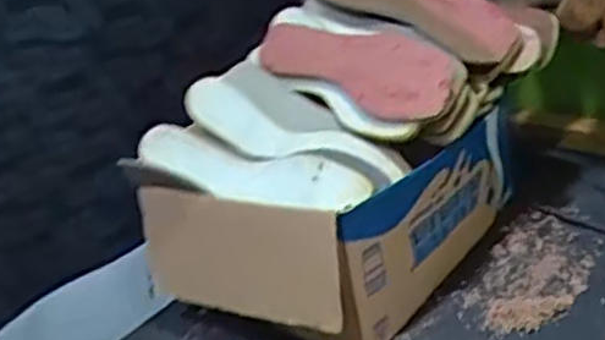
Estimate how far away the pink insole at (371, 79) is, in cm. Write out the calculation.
Edge pixels: (266, 33), (451, 98)
Physical size ~ 20.4 cm
Apparent size = sqrt((451 - 266)**2 + (98 - 33)**2) = 196 px
Focal length ~ 780 px
Depth = focal length * physical size / apparent size = 780 * 20.4 / 196 = 81.2 cm
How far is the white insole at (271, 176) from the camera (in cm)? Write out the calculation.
Edge pixels: (139, 141), (365, 198)
Physical size ~ 22.7 cm
Apparent size = sqrt((365 - 139)**2 + (198 - 141)**2) = 233 px
Depth = focal length * physical size / apparent size = 780 * 22.7 / 233 = 76.0 cm
